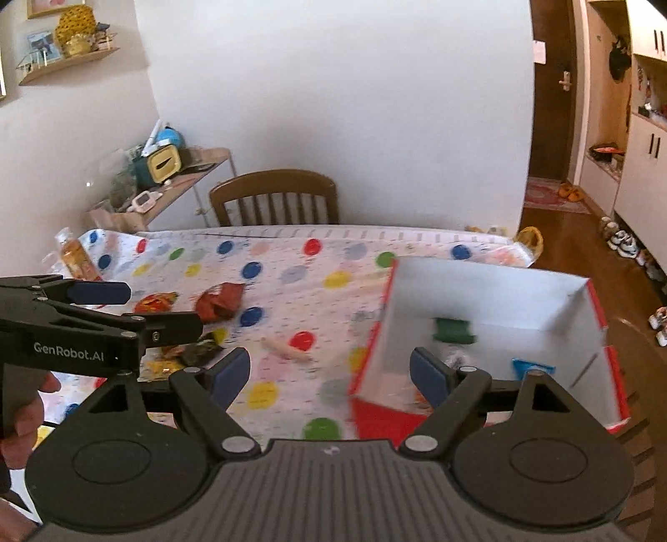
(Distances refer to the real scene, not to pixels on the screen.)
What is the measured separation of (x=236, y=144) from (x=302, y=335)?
1106mm

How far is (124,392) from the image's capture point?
7.1 cm

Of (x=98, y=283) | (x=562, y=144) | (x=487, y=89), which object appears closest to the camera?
(x=98, y=283)

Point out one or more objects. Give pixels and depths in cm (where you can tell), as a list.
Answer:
- side shelf [167,188]: 105.0 cm
- pale stick-shaped snack [287,349]: 43.1 cm
- red-sided cardboard box [492,288]: 37.5 cm
- blue packet [532,369]
- green packet [452,329]: 39.7 cm

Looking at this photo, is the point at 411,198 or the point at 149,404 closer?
the point at 149,404

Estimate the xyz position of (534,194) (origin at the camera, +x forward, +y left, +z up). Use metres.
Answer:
(2.177, -1.734, 0.708)

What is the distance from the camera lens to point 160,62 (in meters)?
1.014

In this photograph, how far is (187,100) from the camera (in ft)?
3.728

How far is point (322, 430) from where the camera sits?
333 mm

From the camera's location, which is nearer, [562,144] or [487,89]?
[487,89]

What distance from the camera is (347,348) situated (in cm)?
42.6

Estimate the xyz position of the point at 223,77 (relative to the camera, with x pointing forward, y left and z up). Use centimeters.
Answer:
(105.3, 44.4, 83.6)

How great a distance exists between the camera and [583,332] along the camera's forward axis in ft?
0.972

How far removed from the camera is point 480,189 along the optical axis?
1.153m

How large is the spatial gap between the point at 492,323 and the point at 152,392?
44.0 centimetres

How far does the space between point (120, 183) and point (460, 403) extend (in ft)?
4.174

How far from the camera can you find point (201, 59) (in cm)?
100.4

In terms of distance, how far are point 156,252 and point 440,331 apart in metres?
0.695
